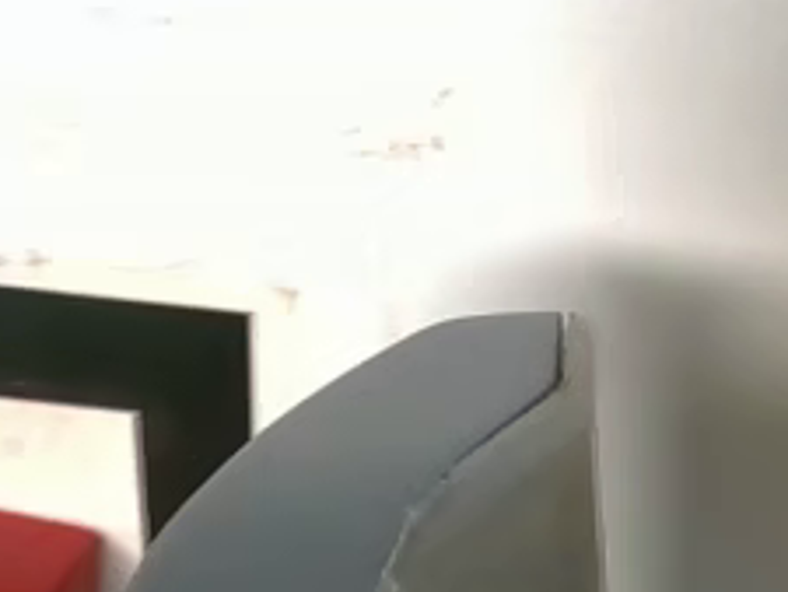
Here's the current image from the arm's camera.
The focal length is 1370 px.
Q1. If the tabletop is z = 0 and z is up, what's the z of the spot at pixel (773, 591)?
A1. 0.0 centimetres

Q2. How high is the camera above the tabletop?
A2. 17.7 centimetres

